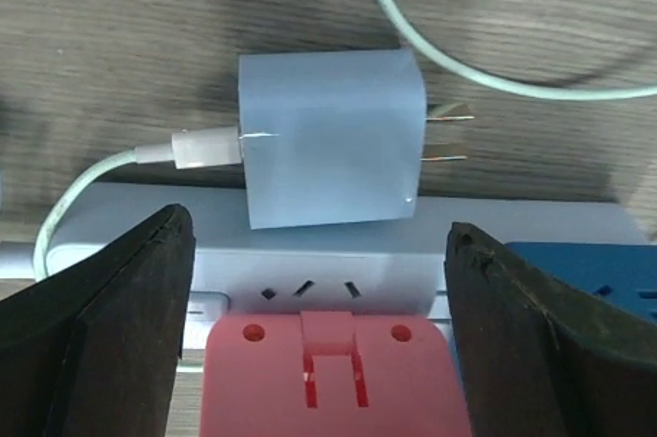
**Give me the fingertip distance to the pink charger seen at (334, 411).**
~43 mm

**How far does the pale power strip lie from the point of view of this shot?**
~165 mm

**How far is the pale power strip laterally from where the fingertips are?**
11 mm right

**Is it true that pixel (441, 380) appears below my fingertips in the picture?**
yes

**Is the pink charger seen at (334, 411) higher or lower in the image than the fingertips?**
lower

